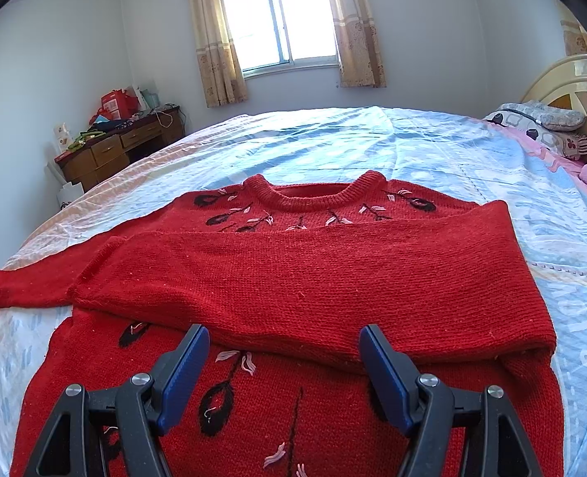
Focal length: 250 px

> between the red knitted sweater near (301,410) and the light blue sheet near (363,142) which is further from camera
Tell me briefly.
The farther one is the light blue sheet.
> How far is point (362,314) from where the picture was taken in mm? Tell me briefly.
Looks like 128 mm.
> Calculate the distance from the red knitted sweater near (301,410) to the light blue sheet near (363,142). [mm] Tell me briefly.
I'd say 484 mm.
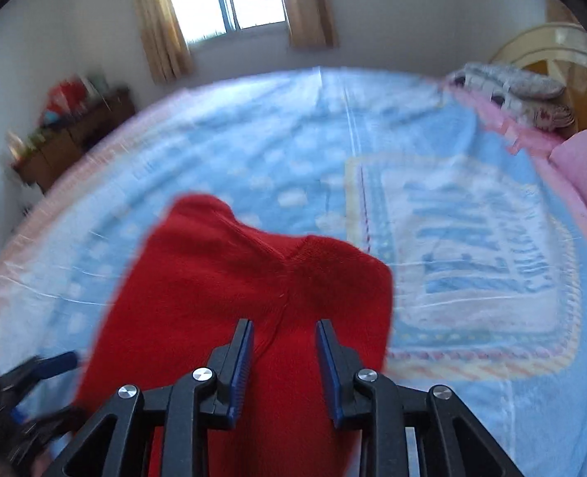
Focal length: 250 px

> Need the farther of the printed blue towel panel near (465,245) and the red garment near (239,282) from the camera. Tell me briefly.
The printed blue towel panel, I'd say.
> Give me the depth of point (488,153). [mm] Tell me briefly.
I'd estimate 338 mm.
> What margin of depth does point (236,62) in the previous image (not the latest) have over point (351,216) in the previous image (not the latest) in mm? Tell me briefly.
Point (236,62) in the previous image (not the latest) sits 1561 mm further back.
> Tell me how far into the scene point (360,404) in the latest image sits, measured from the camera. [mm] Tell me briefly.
The camera is 64 mm from point (360,404) in the latest image.
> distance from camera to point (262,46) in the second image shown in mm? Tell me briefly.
About 1545 mm from the camera.
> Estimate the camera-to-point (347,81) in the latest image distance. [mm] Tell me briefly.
Close to 772 mm.
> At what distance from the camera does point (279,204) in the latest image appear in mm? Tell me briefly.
Around 278 mm.
